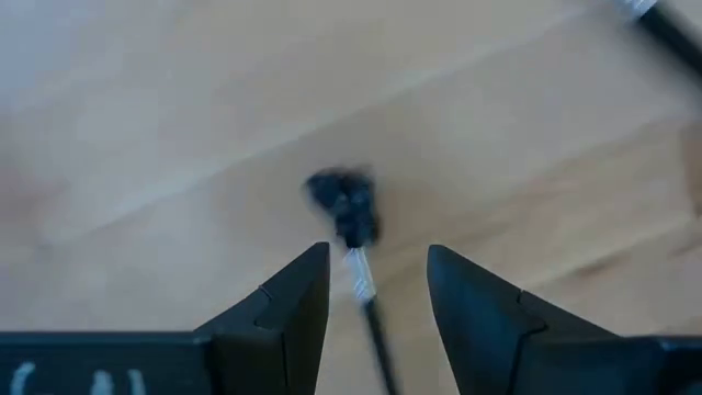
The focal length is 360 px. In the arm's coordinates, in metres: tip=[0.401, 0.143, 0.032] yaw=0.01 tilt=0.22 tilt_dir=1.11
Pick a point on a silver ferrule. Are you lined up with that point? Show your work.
Silver ferrule: pixel (364, 286)
Spot straight below the gripper: (377, 247)
Gap right in the picture ≈ -0.005 m
Gap up in the picture ≈ -0.015 m
Picture right, in the arm's axes = (cos(yaw), sin(yaw)) = (cos(0.01), sin(0.01)) = (1.000, 0.010)
Picture up, in the arm's axes = (-sin(yaw), cos(yaw)) = (-0.010, 1.000)
Move = gap right * picture right + gap up * picture up = -0.005 * (1.000, 0.010) + (-0.015) * (-0.010, 1.000) = (-0.005, -0.015) m
Goal = tip + move = (0.401, 0.143) + (-0.005, -0.015) = (0.396, 0.128) m
Distance to move = sqrt((-0.005)^2 + (-0.015)^2) = 0.016 m
Lined up (within 0.02 m)? 0.016 < 0.02, so yes
